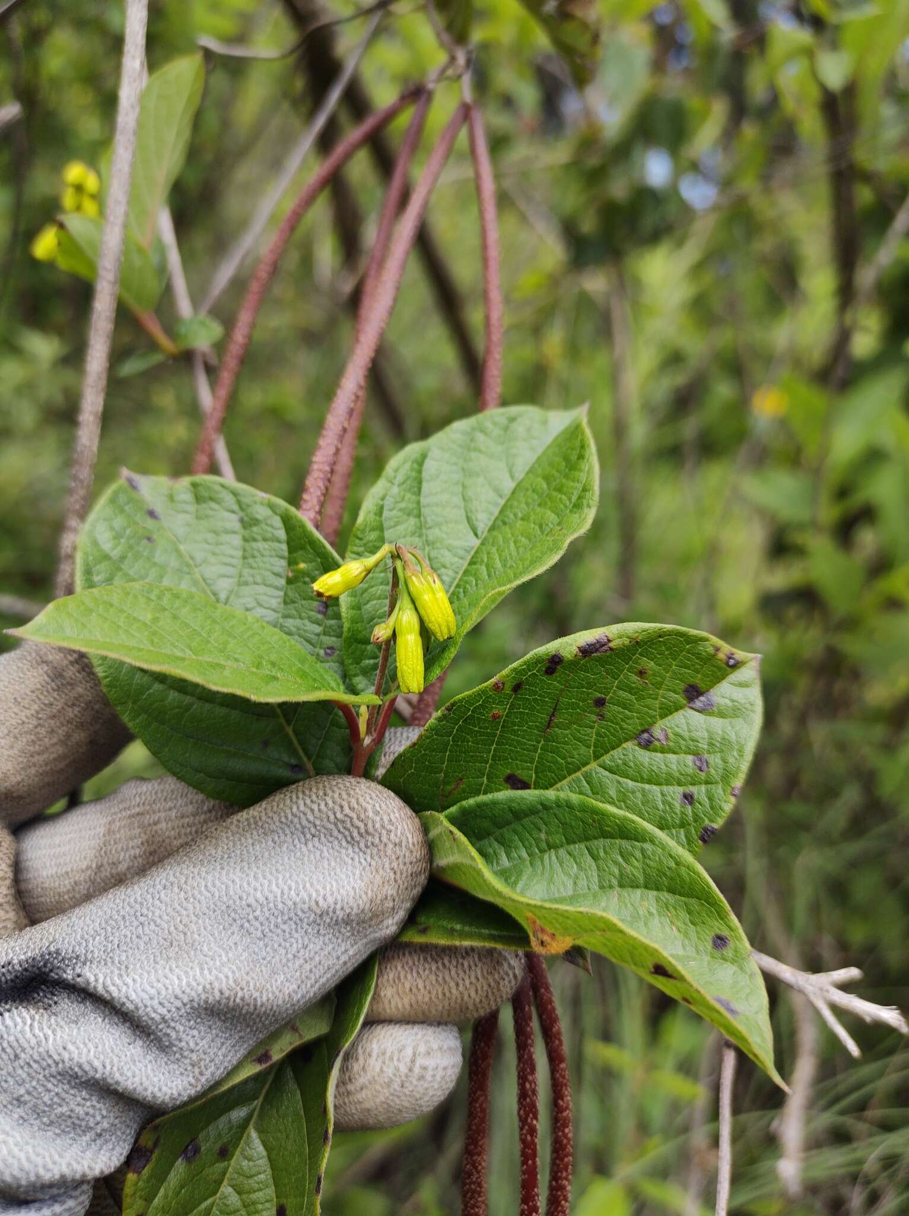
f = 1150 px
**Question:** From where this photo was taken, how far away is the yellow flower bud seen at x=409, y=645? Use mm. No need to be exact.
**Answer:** 228 millimetres

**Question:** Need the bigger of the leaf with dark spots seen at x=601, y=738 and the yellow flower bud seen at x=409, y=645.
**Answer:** the leaf with dark spots

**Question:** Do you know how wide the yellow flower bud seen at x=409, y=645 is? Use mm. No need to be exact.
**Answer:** 5 millimetres

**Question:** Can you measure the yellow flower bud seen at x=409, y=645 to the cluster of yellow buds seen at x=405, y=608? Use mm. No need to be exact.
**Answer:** 7 millimetres

